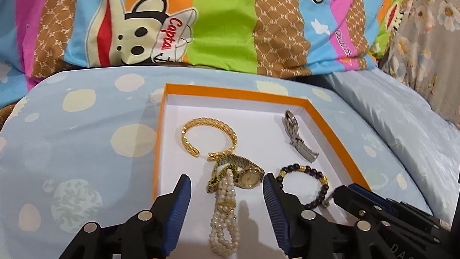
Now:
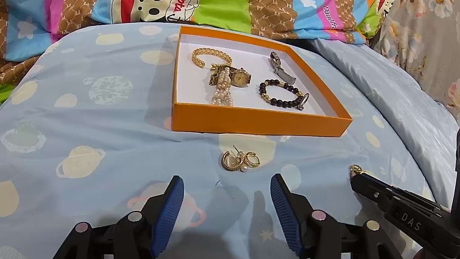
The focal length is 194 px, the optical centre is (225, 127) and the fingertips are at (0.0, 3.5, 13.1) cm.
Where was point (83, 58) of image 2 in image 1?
[43, 141]
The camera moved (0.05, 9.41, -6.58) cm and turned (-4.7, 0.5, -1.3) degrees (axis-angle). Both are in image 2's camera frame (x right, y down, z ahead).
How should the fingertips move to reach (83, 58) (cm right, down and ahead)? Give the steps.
In image 1: (43, 141)
Lens distortion: too large to triangulate
Estimated depth ≈ 21.0 cm
Right of the camera ≈ -20.4 cm
Down from the camera ≈ -9.8 cm
From the fingertips = (right, down, depth) − fingertips = (-20.4, -9.8, 21.0) − (0.0, 3.5, 13.1) = (-20.4, -13.3, 7.9) cm
Is that point where the fingertips would close? no
